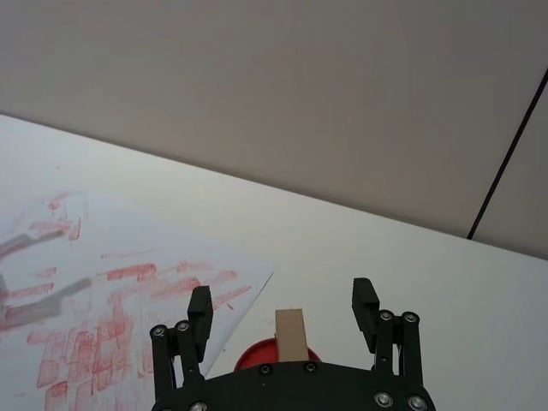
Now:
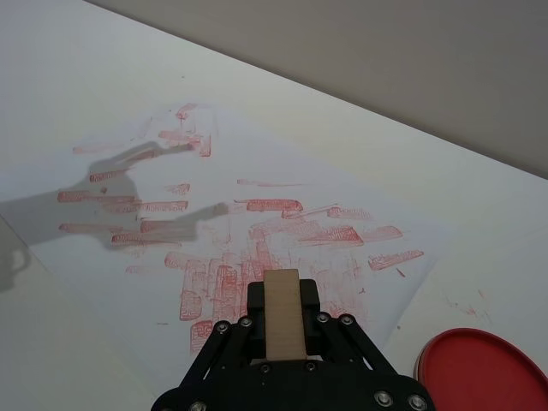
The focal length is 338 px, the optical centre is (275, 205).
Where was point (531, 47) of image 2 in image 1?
[319, 117]
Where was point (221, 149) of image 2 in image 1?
[88, 230]
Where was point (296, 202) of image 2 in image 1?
[151, 265]
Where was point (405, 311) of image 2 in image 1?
[231, 336]
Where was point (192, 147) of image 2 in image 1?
[62, 233]
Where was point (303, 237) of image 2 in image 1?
[153, 294]
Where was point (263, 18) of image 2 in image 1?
[127, 109]
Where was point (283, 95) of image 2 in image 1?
[150, 172]
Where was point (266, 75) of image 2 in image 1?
[137, 156]
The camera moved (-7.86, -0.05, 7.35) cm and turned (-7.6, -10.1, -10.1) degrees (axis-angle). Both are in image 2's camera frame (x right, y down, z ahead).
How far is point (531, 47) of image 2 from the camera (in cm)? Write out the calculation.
Match in image 1: (319, 117)
Lens distortion: small
With the camera's turn undone = (319, 117) rotated by (7.6, 10.1, 10.1) degrees = (406, 78)
Disparity in x = 406 - 531 = -125 px
Pixels from centre = 406 - 275 = 131 px
Depth = (focal length × move right - pixels from centre × move ahead) / disparity = (338 × (-7.86) - 131 × 7.35) / (-125) = (-2656.68 - 962.85) / (-125) = -3619.53 / (-125) = 29.0 cm
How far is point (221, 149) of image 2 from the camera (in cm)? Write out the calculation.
Match in image 1: (88, 230)
Lens distortion: small
With the camera's turn undone = (88, 230) rotated by (7.6, 10.1, 10.1) degrees = (161, 159)
Disparity in x = 161 - 221 = -60 px
Pixels from centre = 161 - 275 = -114 px
Depth = (focal length × move right - pixels from centre × move ahead) / disparity = (338 × (-7.86) - (-114) × 7.35) / (-60) = (-2656.68 - (-837.9)) / (-60) = -1818.78 / (-60) = 30.3 cm
